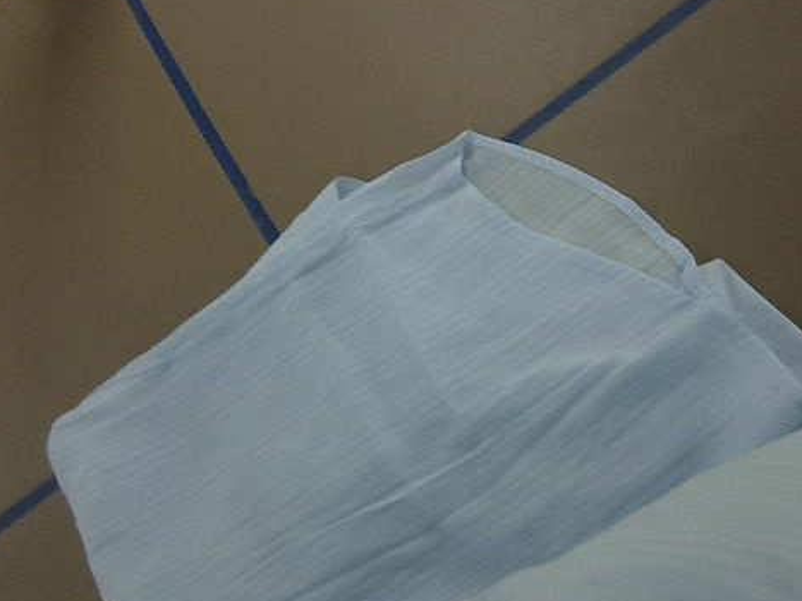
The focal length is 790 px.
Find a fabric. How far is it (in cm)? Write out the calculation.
Pixel: (474, 359)
Edges: (97, 577), (682, 247)
Span in pixels = √((682 − 97)² + (577 − 247)²) = 672 px
Real span ≈ 36.6 cm
Depth = focal length × real span / span in pixels = 790 × 36.6 / 672 = 43.0 cm
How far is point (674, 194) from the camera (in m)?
0.421
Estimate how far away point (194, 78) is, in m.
0.558
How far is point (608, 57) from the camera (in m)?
0.463
